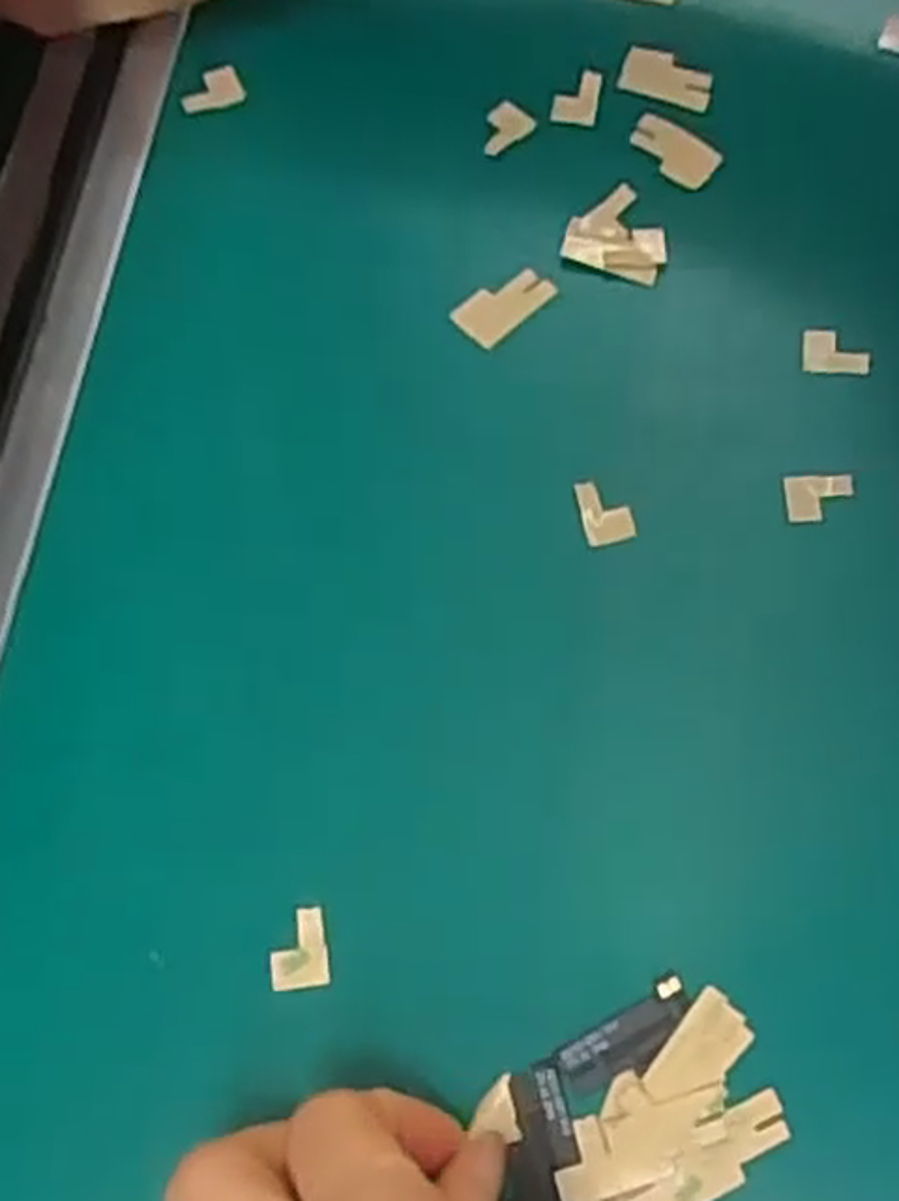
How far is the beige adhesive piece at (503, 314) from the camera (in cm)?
35.5
